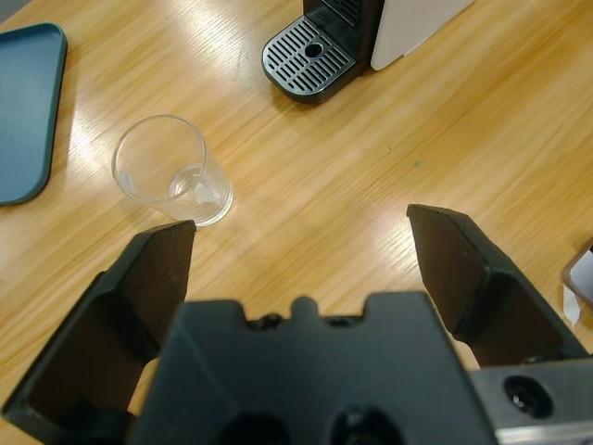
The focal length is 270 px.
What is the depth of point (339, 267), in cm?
26.9
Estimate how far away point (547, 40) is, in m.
0.31
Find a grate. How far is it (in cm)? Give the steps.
Location: (303, 59)
Endpoints: (280, 84), (328, 36)
Size in the image = sqrt((328 - 280)^2 + (84 - 36)^2) = 68 px
Real size: about 7.4 cm
Distance = focal length * real size / size in the image = 270 * 7.4 / 68 = 29.4 cm
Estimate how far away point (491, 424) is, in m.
0.04
